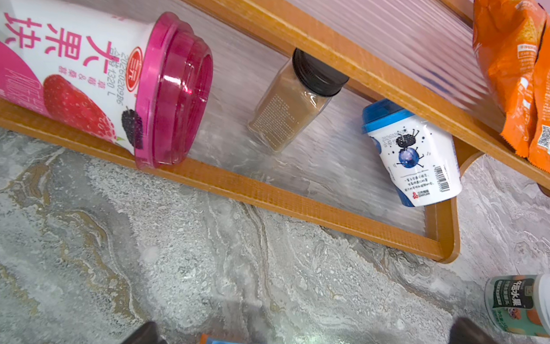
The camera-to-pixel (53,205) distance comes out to 9.0 in.
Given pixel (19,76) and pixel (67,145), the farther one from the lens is pixel (67,145).
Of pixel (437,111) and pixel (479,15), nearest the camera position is pixel (437,111).
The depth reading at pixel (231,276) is 10.2 in.
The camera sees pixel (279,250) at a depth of 11.1 in.
